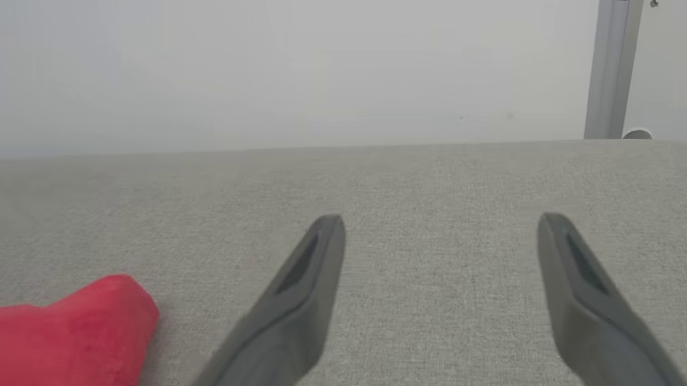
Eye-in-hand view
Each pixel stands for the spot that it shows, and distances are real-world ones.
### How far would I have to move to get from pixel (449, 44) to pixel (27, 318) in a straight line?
roughly 48.6 centimetres

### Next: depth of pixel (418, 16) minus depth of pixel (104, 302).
roughly 29.1 centimetres

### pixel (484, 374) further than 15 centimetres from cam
yes

